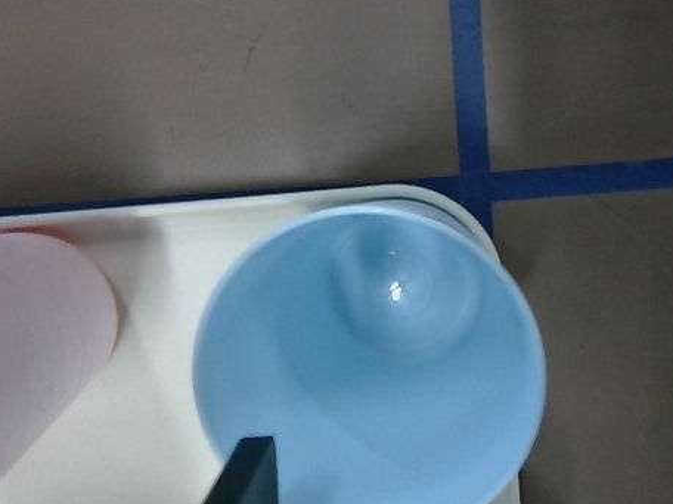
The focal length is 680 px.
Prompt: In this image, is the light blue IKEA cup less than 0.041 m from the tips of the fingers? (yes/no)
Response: No

